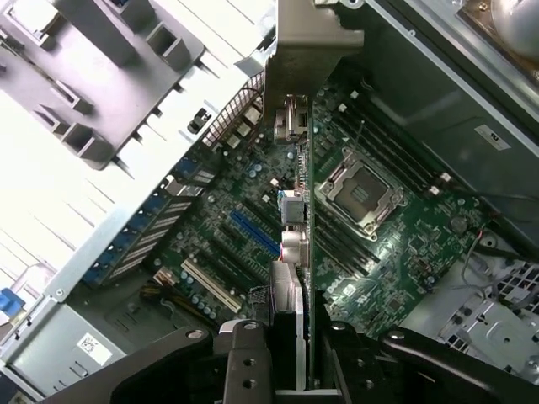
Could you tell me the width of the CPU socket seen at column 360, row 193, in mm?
That'd be about 82 mm.
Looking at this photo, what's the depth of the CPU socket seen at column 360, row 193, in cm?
That's 39.2 cm.
